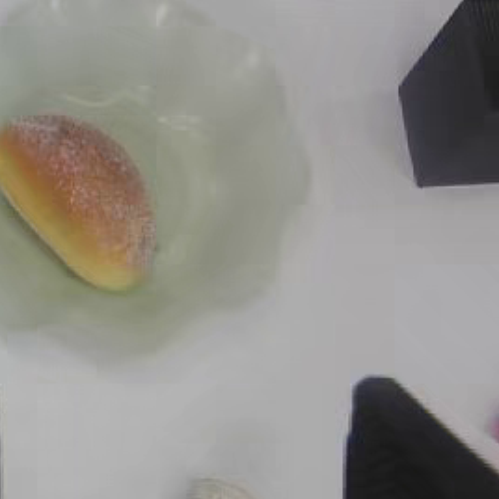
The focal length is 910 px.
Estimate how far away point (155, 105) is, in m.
0.573
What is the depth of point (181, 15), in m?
0.546
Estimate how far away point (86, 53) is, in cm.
55.6
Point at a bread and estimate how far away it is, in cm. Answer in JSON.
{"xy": [67, 177], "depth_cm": 48.7}
